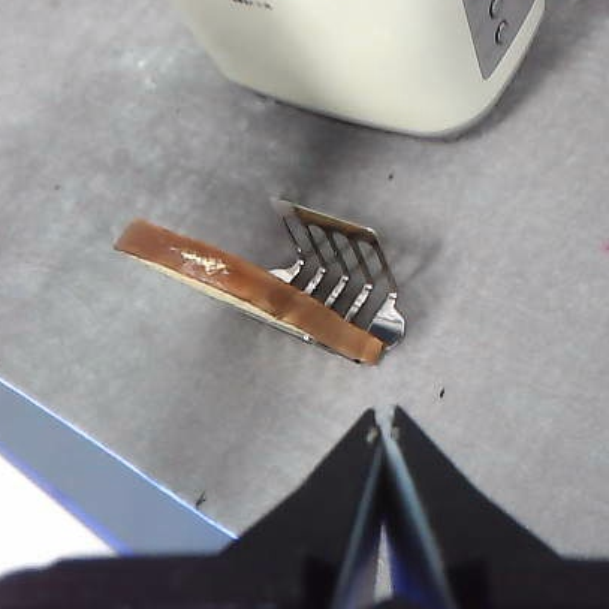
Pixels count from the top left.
Prompt: How far in front of the end effector tip, along its axis, is the toaster at <344, 21>? Measure in mm. Just the number.
Response: 303

Prompt: Teleop check — nudging the hand 380 millimeters forward, would it still be short of the bread at <241, 283>? Return a boolean.
Response: False

Prompt: How far must the end effector travel sideways and vertically to aim directly at the toaster at <344, 21>? Measure in mm. Just the number. Positive means right and down.
Response: [-22, -78]

Prompt: Is the rack at <344, 276> less than 500 millimeters away from the gripper tips or not? Return a boolean.
Response: True

Prompt: Please say if the bread at <241, 283> is on the left or right of the tool.
Response: left

